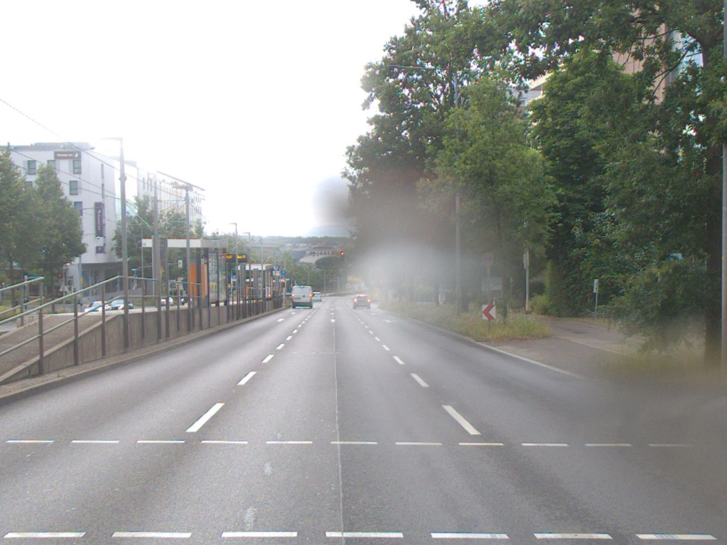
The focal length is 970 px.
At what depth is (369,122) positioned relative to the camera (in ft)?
161

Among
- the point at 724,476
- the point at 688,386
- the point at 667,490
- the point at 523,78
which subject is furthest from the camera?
the point at 523,78

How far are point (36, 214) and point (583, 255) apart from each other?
4912cm

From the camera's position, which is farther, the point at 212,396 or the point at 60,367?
the point at 60,367

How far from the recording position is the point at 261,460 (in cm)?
927

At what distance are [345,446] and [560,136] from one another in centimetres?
4152

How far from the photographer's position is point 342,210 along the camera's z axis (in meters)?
79.2

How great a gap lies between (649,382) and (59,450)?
9.94 metres

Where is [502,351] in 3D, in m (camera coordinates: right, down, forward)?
(4.04, 2.20, 28.11)

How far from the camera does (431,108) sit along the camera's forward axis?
49.4 m

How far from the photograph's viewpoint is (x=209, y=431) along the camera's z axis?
11.2m

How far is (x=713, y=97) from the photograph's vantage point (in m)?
13.7

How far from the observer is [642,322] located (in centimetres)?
1717

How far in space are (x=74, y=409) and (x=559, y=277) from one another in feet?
134

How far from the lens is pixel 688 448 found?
10.2m

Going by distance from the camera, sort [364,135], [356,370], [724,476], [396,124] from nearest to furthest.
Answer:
[724,476], [356,370], [396,124], [364,135]

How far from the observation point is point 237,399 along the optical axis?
48.2ft

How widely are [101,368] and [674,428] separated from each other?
11.7 metres

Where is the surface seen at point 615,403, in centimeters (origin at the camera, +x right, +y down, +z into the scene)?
(385, 190, 1478)

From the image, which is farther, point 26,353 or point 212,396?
point 26,353

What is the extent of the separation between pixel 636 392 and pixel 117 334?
42.0ft

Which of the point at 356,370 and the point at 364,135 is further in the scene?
the point at 364,135

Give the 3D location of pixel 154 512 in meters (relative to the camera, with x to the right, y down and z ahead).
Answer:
(-1.51, 1.66, 6.96)
